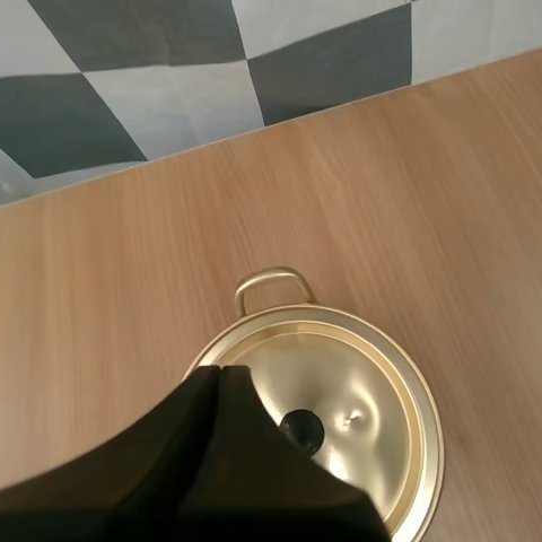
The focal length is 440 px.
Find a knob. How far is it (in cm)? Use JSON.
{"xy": [300, 429], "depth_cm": 25.6}
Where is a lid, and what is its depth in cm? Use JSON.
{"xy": [364, 418], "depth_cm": 29.3}
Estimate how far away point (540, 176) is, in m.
0.386
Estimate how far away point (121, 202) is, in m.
0.446
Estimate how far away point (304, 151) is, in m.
0.435
